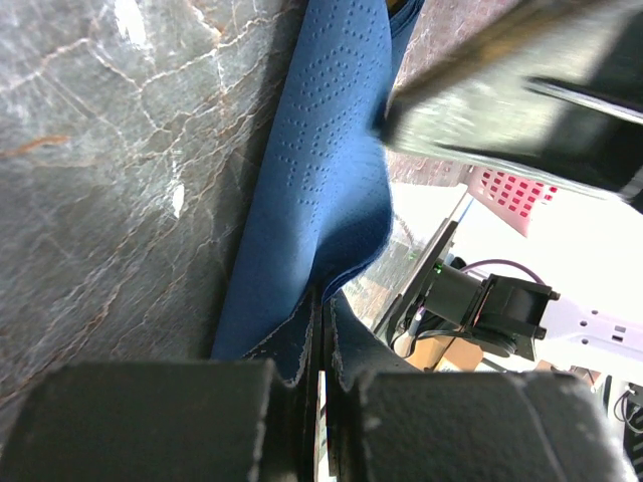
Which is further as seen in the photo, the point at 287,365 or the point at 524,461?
the point at 287,365

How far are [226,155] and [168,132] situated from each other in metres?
0.018

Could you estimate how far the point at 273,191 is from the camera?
0.098m

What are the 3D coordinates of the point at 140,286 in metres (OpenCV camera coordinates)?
(-0.040, 0.009, 0.084)

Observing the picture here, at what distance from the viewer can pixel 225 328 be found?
110 millimetres

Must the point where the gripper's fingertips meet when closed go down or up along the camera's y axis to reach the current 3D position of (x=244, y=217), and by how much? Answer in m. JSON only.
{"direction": "up", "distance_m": 0.025}

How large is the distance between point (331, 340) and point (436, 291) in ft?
1.330

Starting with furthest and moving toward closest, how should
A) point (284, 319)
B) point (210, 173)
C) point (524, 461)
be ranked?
point (284, 319) > point (210, 173) > point (524, 461)

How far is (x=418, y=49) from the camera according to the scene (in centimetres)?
16.3

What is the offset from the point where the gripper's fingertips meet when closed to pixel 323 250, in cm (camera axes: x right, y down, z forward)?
(0.0, -1.6, -2.8)

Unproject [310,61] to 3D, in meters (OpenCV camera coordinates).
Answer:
(-0.004, -0.041, 0.088)

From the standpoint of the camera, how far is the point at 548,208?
1.351ft

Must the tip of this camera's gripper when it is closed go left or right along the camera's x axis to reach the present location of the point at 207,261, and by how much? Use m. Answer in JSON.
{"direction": "left", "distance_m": 0.029}

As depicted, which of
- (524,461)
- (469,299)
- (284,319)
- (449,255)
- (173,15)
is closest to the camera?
(524,461)

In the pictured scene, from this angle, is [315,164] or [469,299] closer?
[315,164]

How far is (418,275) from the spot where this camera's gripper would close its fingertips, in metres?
0.338

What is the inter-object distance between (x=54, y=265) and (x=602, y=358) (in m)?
0.451

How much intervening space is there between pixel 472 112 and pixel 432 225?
324mm

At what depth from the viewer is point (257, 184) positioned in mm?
99

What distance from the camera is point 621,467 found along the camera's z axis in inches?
1.21

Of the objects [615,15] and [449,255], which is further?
[449,255]

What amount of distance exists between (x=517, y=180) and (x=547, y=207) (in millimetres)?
41

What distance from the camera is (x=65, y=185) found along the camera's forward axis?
60 mm

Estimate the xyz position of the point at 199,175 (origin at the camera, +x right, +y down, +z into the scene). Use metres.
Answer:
(-0.028, -0.015, 0.085)

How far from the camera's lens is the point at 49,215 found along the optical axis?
0.060m

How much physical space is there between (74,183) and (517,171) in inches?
4.25

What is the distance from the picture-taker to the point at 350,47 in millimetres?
86
